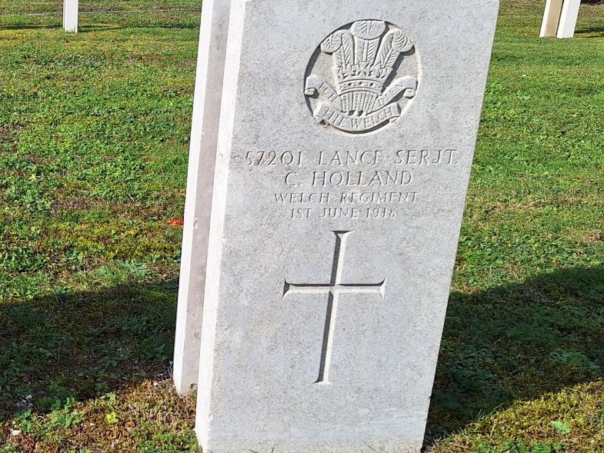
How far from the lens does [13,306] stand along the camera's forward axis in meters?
4.81

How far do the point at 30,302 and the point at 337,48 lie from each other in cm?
273

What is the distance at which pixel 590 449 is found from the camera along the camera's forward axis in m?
3.95

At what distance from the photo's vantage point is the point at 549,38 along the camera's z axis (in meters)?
15.2

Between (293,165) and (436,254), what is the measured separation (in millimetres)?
763

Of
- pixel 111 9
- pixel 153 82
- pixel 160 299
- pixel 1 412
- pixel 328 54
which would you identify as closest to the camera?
pixel 328 54

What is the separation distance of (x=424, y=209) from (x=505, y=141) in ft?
18.3

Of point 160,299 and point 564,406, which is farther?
point 160,299

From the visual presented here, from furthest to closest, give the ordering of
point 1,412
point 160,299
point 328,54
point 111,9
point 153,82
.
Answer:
point 111,9
point 153,82
point 160,299
point 1,412
point 328,54

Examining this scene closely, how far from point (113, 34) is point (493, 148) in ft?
24.3

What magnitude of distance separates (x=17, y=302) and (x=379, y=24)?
2.92 m

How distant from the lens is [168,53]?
1213cm

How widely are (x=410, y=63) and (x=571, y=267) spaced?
3.18m

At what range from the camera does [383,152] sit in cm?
332

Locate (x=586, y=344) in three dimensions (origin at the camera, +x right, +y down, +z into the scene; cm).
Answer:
(166, 69, 491)

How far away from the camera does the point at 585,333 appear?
5.04m

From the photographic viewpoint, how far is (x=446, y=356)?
465cm

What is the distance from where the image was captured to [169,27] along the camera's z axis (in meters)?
14.6

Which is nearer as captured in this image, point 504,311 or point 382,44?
point 382,44

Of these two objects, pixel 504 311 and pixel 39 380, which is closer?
pixel 39 380

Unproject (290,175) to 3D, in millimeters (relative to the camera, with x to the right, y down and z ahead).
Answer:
(-45, -198, 3236)

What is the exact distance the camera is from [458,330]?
4.94 metres

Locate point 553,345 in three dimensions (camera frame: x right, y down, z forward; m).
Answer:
(1.45, 0.69, 4.84)
